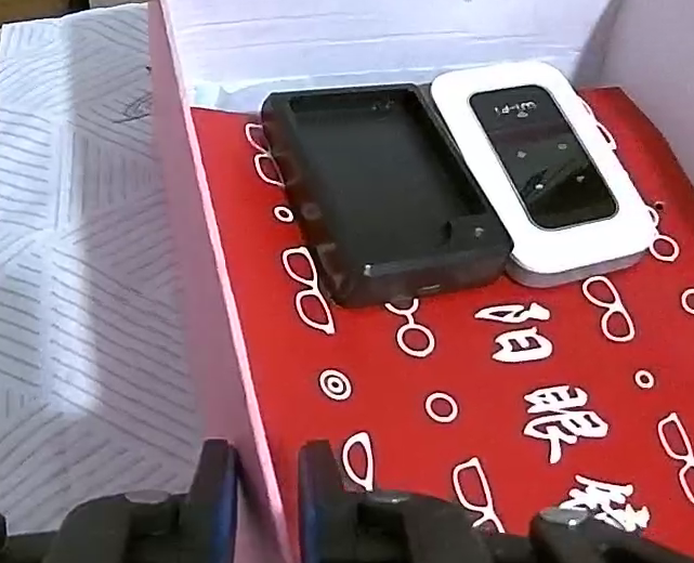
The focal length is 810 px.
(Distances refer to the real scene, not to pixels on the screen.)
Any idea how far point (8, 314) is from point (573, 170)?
215 mm
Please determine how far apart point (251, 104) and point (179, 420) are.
129 mm
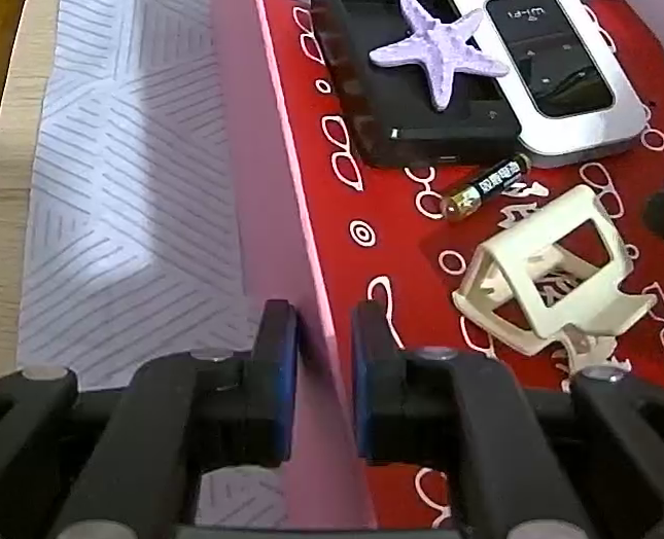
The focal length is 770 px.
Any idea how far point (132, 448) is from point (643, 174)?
276 mm
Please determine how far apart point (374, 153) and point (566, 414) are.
193 mm
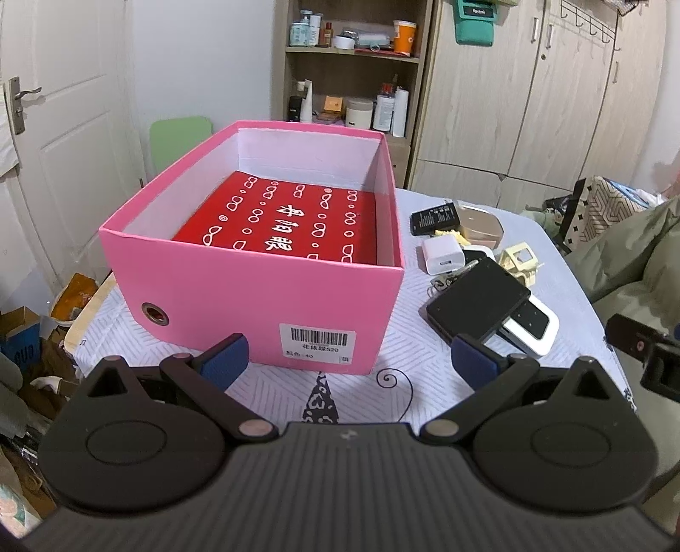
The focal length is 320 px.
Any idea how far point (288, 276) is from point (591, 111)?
1430 mm
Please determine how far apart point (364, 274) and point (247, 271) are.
65 mm
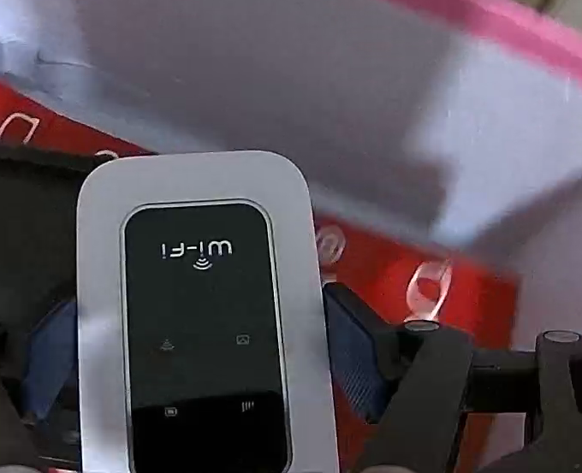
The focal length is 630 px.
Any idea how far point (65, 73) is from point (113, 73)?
18 mm
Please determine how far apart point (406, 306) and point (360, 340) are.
83 mm
